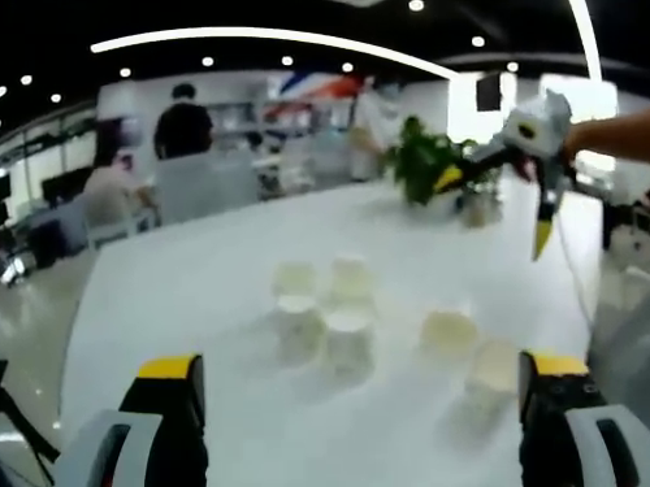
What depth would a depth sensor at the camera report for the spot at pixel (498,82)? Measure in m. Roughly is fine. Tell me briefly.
It's 1.5 meters away.
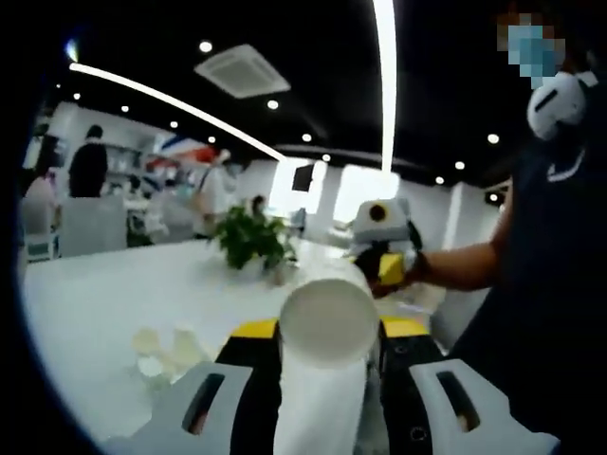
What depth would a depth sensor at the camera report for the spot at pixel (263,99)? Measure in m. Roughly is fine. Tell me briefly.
It's 3.0 meters away.
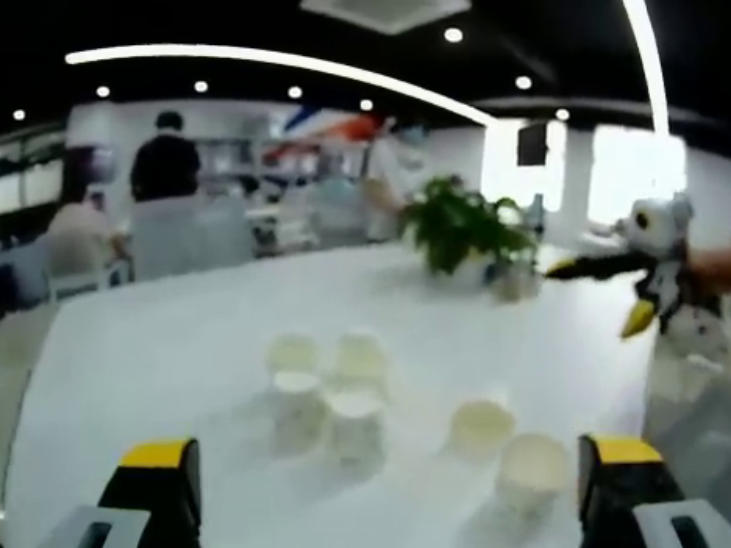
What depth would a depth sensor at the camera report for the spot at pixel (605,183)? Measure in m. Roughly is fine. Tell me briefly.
It's 4.1 meters away.
